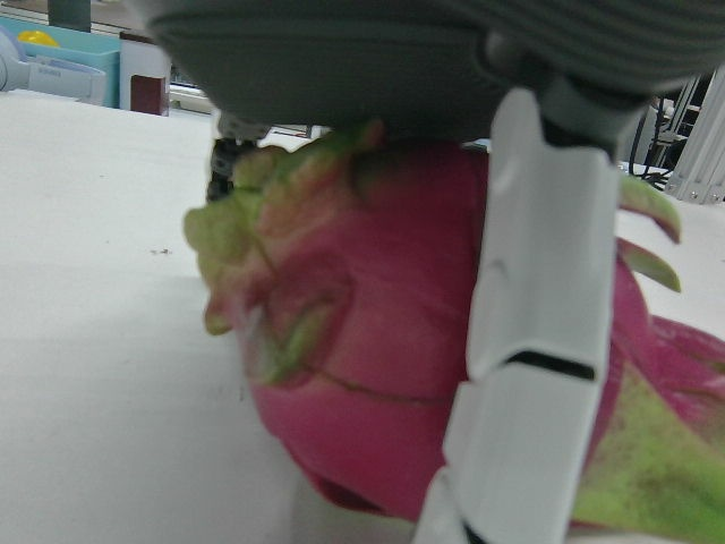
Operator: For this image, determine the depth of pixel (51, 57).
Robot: 66.5 cm
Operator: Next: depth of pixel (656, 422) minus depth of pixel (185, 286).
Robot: -16.0 cm
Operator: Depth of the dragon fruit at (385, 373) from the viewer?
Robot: 9.2 cm
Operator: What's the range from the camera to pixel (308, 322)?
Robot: 9.9 cm
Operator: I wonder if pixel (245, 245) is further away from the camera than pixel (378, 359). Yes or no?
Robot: yes
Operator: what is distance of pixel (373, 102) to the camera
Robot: 9.5 cm
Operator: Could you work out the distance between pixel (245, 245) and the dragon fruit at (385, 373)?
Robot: 5.3 cm
